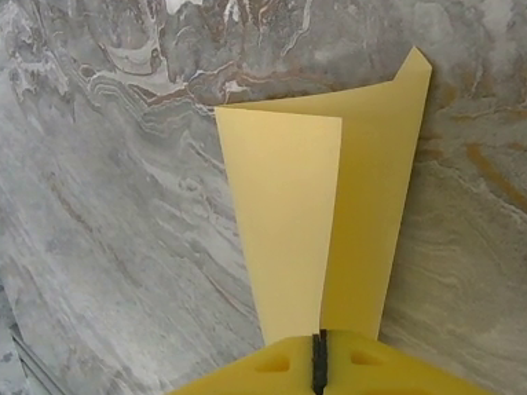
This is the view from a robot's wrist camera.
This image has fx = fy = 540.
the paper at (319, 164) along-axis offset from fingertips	2.0 in.
